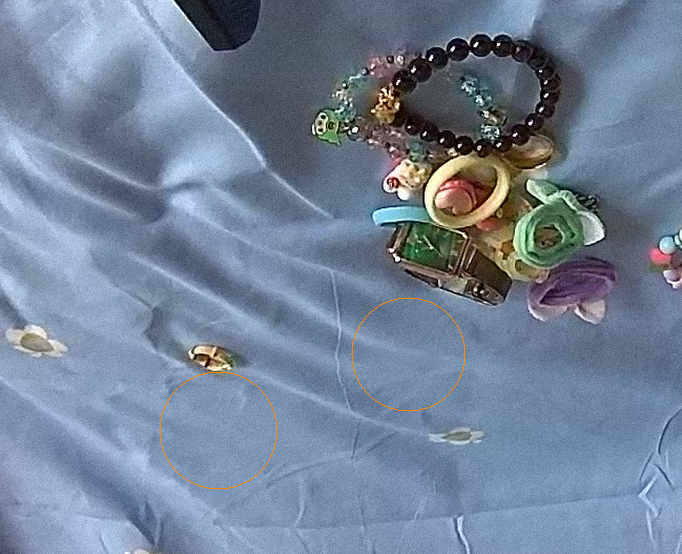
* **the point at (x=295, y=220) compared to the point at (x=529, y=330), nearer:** point at (x=295, y=220)
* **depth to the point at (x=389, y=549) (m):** 0.583
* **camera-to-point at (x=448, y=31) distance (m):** 0.200
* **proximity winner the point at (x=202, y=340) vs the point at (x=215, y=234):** point at (x=215, y=234)
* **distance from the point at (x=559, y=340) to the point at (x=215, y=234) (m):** 0.225
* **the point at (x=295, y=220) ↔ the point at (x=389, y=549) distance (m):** 0.411
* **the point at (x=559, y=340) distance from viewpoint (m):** 0.394
